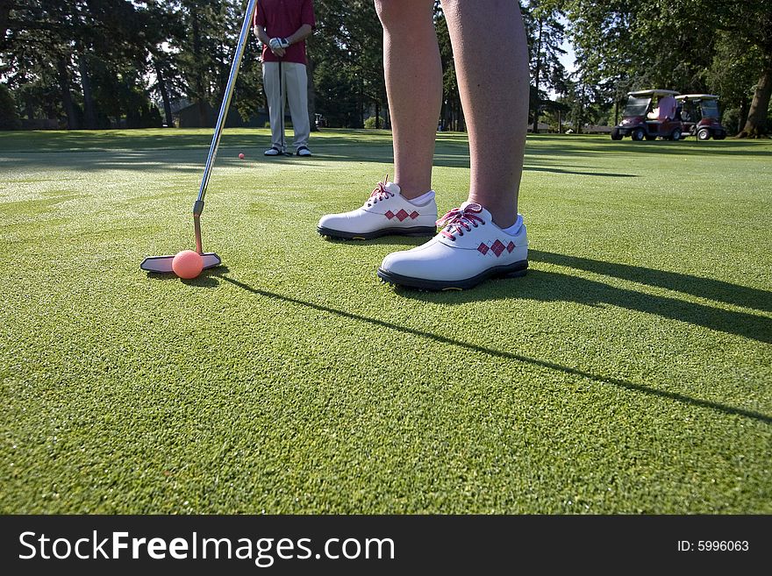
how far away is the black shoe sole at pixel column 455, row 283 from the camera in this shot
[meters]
0.926 meters
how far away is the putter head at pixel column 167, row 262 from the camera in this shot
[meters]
0.977 meters
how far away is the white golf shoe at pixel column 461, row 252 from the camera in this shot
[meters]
0.947 meters
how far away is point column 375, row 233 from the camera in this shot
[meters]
1.240 meters
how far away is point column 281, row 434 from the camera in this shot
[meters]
0.581 meters
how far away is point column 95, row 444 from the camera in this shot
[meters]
0.566 meters
